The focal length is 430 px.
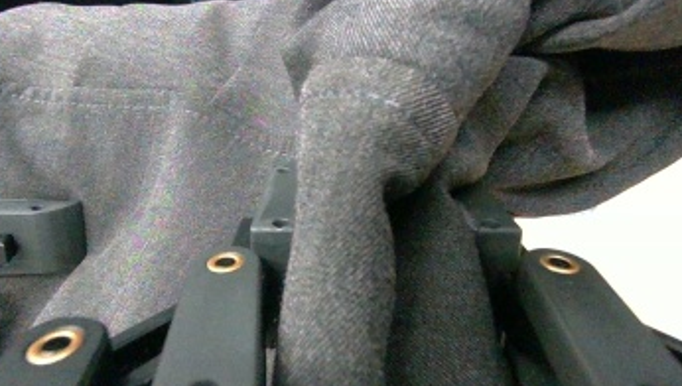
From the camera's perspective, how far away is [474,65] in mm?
67

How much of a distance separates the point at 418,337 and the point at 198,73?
0.085 m

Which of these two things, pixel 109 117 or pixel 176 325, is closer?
pixel 176 325

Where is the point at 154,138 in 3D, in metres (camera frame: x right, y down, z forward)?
(-0.056, -0.016, 0.126)

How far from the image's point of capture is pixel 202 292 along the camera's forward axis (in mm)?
63

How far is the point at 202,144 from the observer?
10.3 centimetres

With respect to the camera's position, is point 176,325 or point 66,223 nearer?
point 176,325

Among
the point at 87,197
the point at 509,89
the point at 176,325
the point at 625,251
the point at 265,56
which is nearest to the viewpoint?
the point at 176,325

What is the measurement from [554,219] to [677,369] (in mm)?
358

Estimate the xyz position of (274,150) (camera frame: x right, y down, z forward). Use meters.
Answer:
(-0.016, -0.010, 0.100)

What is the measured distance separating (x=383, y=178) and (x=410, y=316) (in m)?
0.021

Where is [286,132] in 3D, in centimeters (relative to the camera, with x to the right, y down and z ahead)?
(-1.3, -1.4, 10.1)

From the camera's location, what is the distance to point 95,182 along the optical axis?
0.432 feet

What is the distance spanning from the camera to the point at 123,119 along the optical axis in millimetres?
130

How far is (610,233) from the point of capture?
35.3cm

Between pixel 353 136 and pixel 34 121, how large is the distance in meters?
0.118

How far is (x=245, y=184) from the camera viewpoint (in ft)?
0.328

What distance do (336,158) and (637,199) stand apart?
396 mm

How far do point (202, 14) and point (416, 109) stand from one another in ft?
0.281

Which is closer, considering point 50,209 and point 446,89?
point 446,89

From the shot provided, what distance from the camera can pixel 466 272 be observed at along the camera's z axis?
67 millimetres

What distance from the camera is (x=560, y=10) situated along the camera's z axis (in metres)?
0.077

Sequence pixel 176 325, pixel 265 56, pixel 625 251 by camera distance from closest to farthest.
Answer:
pixel 176 325, pixel 265 56, pixel 625 251
